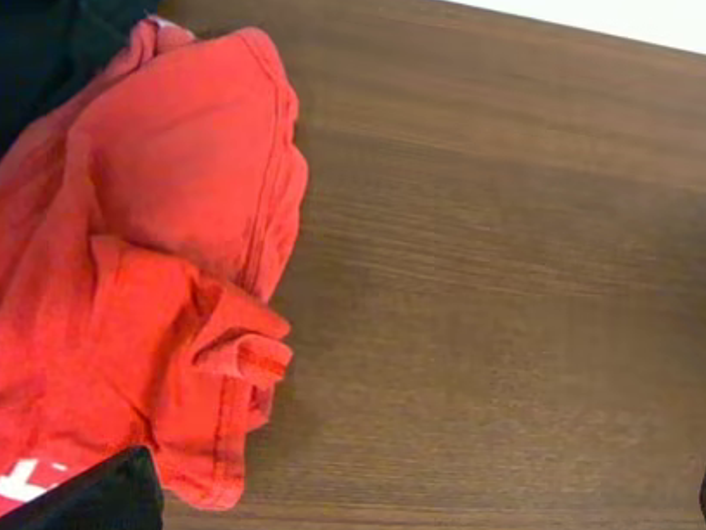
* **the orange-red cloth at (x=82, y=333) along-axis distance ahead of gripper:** 14.6 centimeters
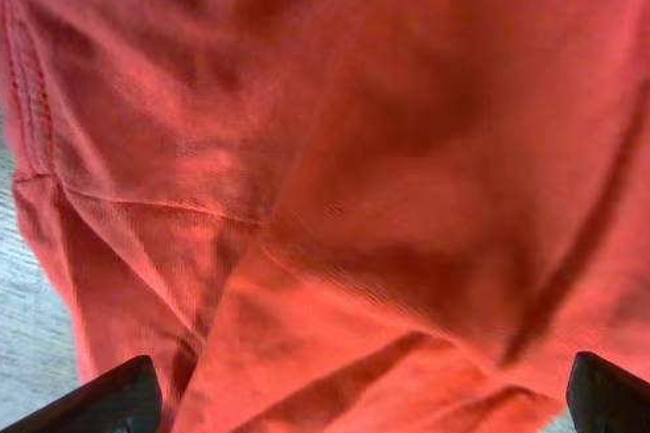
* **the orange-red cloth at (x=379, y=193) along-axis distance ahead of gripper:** 3.8 centimeters
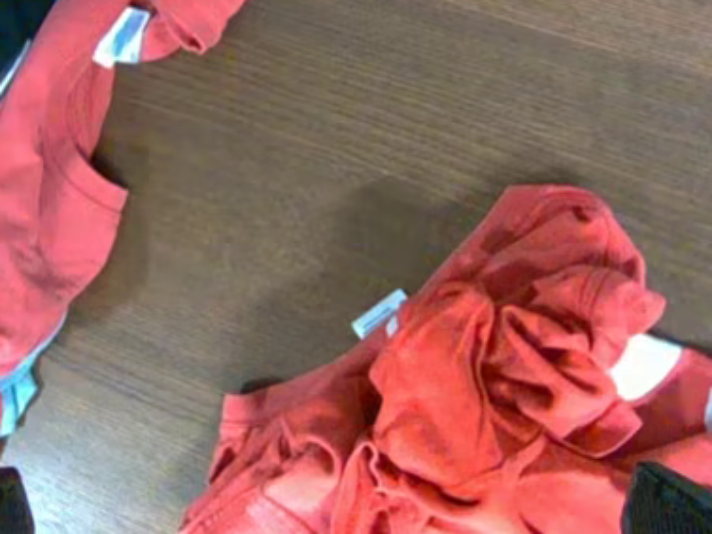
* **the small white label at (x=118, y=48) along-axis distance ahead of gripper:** 30.8 centimeters
